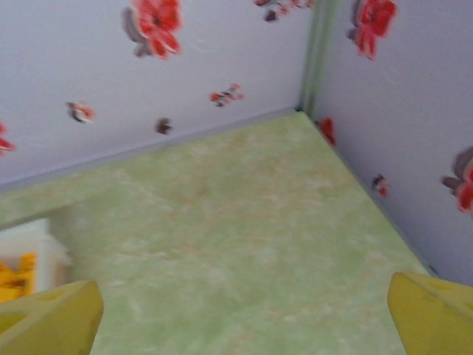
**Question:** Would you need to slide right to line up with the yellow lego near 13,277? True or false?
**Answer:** false

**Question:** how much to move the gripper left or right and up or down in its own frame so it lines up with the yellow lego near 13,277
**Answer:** Move 30.5 cm to the left and 21.0 cm down.

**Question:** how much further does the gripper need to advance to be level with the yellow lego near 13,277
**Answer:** The yellow lego near 13,277 is 22.3 cm ahead.

